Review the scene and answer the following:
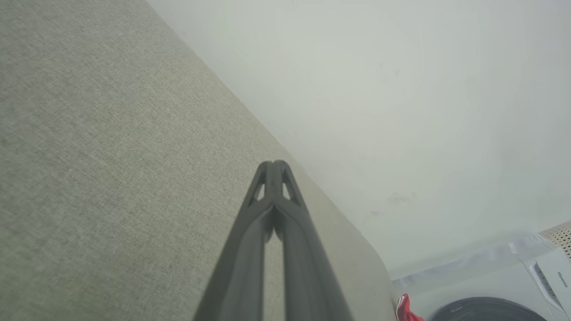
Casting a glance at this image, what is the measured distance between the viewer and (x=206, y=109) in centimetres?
31.3

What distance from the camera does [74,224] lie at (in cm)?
14.3

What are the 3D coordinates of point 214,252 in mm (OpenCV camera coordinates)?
(-63, 81, 215)

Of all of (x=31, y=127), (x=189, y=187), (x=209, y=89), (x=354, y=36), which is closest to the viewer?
(x=31, y=127)

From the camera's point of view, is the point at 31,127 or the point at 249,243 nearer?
the point at 249,243

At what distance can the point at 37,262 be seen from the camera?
0.123 meters

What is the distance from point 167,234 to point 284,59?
0.514 meters

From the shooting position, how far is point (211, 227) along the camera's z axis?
22.6cm

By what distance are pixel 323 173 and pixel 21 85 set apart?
2.403ft

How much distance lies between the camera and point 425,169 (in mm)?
795

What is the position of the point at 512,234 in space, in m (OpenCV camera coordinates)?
(0.919, 0.302, 0.963)

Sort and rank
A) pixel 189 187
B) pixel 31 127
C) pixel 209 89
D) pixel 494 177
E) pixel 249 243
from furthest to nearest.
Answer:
pixel 494 177, pixel 209 89, pixel 189 187, pixel 31 127, pixel 249 243

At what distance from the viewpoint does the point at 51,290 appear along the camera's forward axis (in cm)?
12.3

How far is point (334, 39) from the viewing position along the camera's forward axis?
0.561m

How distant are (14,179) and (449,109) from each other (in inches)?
32.67

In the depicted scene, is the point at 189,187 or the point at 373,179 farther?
the point at 373,179

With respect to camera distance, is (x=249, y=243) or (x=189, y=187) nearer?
(x=249, y=243)

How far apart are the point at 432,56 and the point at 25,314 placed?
759 mm

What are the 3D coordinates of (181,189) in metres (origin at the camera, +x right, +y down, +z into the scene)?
(-0.093, 0.026, 0.218)

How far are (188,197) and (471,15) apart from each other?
0.705m

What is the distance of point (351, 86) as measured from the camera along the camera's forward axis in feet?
2.065

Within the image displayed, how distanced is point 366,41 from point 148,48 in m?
0.480

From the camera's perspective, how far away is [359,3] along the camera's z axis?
51.7cm
